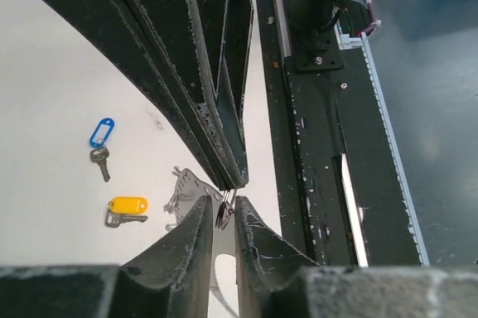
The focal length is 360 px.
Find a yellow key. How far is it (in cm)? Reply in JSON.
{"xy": [132, 206], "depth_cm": 44.8}
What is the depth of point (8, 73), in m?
0.558
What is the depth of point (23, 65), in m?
0.563
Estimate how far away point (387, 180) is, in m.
0.446
